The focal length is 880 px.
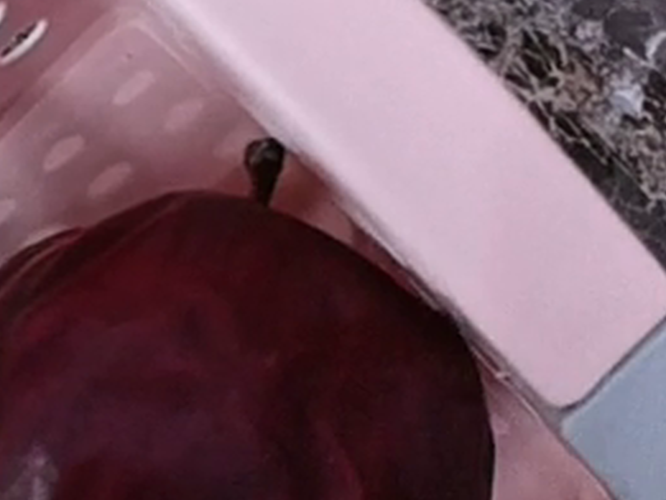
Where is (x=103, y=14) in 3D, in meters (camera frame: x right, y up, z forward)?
(-0.034, 0.035, 0.124)

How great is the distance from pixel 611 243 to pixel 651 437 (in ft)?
0.04

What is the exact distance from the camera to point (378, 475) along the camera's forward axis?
0.08m

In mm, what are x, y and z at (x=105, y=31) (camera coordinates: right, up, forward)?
(-34, 33, 126)

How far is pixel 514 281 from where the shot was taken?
5.3 cm

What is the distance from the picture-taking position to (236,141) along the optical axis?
0.13m

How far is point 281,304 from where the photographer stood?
3.10 inches

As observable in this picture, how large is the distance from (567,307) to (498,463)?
0.10m

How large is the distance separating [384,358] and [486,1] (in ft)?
0.23

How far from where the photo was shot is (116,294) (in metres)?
0.07

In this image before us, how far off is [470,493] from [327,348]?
0.02 metres

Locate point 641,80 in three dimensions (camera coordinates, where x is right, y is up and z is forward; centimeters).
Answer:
(5.0, 2.6, 13.3)

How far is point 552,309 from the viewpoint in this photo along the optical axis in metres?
0.05

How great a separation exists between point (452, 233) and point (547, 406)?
1.3cm

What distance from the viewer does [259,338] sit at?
0.249 ft

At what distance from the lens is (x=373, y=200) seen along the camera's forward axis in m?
0.05

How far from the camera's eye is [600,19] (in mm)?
131

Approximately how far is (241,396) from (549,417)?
0.091ft
